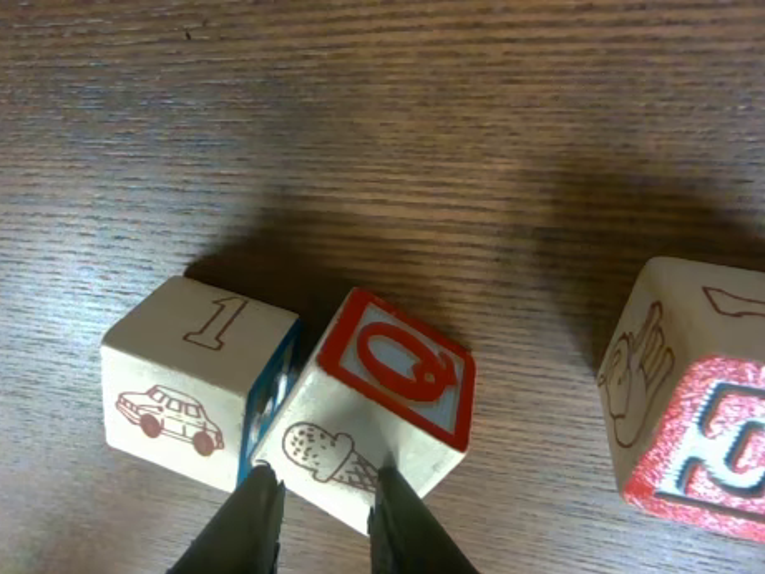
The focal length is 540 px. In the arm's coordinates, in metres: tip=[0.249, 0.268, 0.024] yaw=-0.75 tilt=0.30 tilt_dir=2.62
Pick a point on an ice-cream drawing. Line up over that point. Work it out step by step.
Ice-cream drawing: at (321, 450)
Spot straight below the gripper: (326, 481)
Gap right in the image ≈ -0.001 m
Gap up in the image ≈ 0.007 m
Image right, in the arm's axes = (cos(yaw), sin(yaw)) = (cos(-0.75), sin(-0.75)) = (0.732, -0.682)
Image up, in the arm's axes = (-sin(yaw), cos(yaw)) = (0.682, 0.732)
Move = gap right · image right + gap up · image up = -0.001 · (0.732, -0.682) + 0.007 · (0.682, 0.732) = (0.004, 0.006) m
Target = tip + move = (0.249, 0.268) + (0.004, 0.006) = (0.253, 0.274) m
Length of the move = √(0.004² + 0.006²) = 0.007 m
Lined up to begin with (within 0.02 m)? 0.007 < 0.02, so yes
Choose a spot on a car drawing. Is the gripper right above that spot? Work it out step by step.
Car drawing: at (166, 412)
Spot straight below the gripper: (326, 481)
Gap right in the image ≈ -0.032 m
Gap up in the image ≈ 0.007 m
Image right, in the arm's axes = (cos(yaw), sin(yaw)) = (cos(-0.75), sin(-0.75)) = (0.732, -0.682)
Image up, in the arm's axes = (-sin(yaw), cos(yaw)) = (0.682, 0.732)
Move = gap right · image right + gap up · image up = -0.032 · (0.732, -0.682) + 0.007 · (0.682, 0.732) = (-0.019, 0.027) m
Target = tip + move = (0.249, 0.268) + (-0.019, 0.027) = (0.230, 0.295) m
Length of the move = √((-0.019)² + 0.027²) = 0.033 m
Lined up (within 0.02 m)? 0.033 ≥ 0.02, so no
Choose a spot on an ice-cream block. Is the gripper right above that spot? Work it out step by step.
Ice-cream block: at (377, 407)
Spot straight below the gripper: (326, 481)
Gap right in the image ≈ 0.008 m
Gap up in the image ≈ 0.019 m
Image right, in the arm's axes = (cos(yaw), sin(yaw)) = (cos(-0.75), sin(-0.75)) = (0.732, -0.682)
Image up, in the arm's axes = (-sin(yaw), cos(yaw)) = (0.682, 0.732)
Move = gap right · image right + gap up · image up = 0.008 · (0.732, -0.682) + 0.019 · (0.682, 0.732) = (0.019, 0.008) m
Target = tip + move = (0.249, 0.268) + (0.019, 0.008) = (0.268, 0.276) m
Length of the move = √(0.019² + 0.008²) = 0.021 m
Lined up (within 0.02 m)? 0.021 ≥ 0.02, so no
